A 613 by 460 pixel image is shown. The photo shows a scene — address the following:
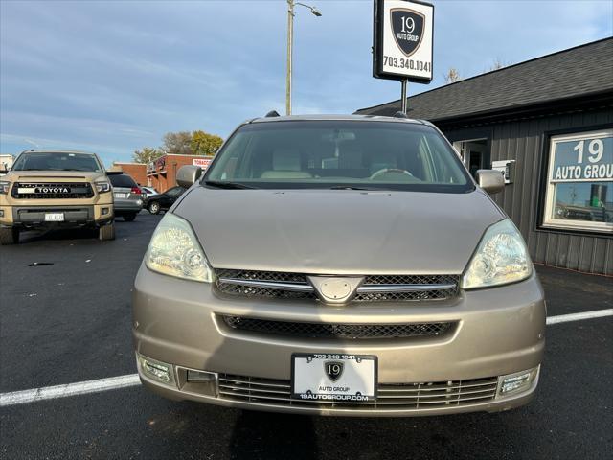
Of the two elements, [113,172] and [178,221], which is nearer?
[178,221]

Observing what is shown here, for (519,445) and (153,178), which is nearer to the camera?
(519,445)

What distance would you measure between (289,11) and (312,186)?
1834 cm

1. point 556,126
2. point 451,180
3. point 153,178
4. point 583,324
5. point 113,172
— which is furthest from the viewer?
point 153,178

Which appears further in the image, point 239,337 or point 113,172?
point 113,172

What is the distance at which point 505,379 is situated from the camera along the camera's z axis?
1.70 metres

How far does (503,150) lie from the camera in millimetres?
8539

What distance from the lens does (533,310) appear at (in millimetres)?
1716

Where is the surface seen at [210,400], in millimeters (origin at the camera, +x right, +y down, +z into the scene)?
(-396, 699, 1702)

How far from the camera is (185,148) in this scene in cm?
7656

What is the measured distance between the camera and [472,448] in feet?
6.57

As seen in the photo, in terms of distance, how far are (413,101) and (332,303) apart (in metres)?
13.3

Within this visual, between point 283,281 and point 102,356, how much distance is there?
6.79ft

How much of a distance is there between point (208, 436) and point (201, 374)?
573 mm

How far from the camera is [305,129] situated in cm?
296

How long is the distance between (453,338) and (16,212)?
8.39 metres

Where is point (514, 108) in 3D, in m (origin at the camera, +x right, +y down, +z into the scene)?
(3.97, -2.31, 7.89)

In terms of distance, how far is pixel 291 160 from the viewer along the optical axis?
9.17 feet

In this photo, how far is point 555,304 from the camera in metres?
4.69

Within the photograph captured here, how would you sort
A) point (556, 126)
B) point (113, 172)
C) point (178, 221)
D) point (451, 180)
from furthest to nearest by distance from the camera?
point (113, 172) → point (556, 126) → point (451, 180) → point (178, 221)

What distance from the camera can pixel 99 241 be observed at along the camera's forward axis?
30.0 feet

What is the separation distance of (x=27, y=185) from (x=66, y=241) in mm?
1707

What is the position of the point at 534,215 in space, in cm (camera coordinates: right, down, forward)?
(440, -29, 798)
